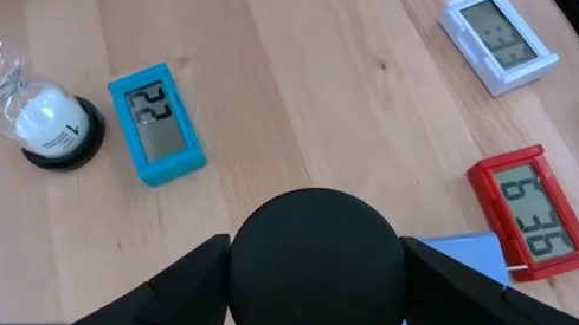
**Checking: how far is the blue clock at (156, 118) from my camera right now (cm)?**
The blue clock at (156, 118) appears at a camera distance of 21 cm.

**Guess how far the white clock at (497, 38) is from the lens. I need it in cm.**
From the lens, the white clock at (497, 38) is about 23 cm away.

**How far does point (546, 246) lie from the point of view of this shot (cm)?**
Seen from the camera, point (546, 246) lies at a depth of 18 cm.

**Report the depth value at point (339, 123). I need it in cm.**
Point (339, 123) appears at a camera distance of 22 cm.

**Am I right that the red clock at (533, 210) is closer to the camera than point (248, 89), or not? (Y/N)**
Y

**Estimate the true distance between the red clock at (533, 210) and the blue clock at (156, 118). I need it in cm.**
The 3D distance between the red clock at (533, 210) and the blue clock at (156, 118) comes to 20 cm.

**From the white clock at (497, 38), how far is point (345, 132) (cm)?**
A straight line from the white clock at (497, 38) to point (345, 132) would be 10 cm long.

